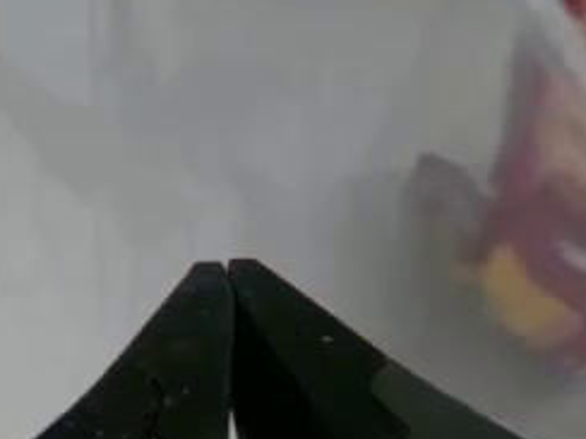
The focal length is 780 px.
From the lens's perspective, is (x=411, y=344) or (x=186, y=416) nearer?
(x=186, y=416)

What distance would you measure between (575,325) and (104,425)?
24.2 centimetres

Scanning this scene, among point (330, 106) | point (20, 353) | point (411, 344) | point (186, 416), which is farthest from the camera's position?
point (330, 106)

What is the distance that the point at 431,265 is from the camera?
36.9cm

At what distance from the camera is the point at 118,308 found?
0.983ft

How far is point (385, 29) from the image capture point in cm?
47.2

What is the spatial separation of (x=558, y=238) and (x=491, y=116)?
0.171 ft

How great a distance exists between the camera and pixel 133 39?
396mm

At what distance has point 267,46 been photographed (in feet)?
1.405

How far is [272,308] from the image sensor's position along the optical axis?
0.089m

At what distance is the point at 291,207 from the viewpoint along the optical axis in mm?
362

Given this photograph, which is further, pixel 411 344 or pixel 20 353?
pixel 411 344

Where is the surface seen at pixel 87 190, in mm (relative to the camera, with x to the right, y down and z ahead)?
(-89, -12, 328)

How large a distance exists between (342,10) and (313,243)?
0.592 feet

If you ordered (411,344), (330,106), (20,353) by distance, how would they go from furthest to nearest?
(330,106) → (411,344) → (20,353)

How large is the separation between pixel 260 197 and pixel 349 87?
0.103 meters

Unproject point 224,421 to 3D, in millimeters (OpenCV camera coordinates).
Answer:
(-6, 16, 65)

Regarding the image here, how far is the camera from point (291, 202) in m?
0.364

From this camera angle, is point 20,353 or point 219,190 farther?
point 219,190

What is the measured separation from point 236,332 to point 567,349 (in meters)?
0.227

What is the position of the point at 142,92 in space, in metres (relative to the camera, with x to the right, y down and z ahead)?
(-0.074, -0.063, 0.375)

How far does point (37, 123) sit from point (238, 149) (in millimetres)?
96

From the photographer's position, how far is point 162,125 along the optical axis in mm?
366
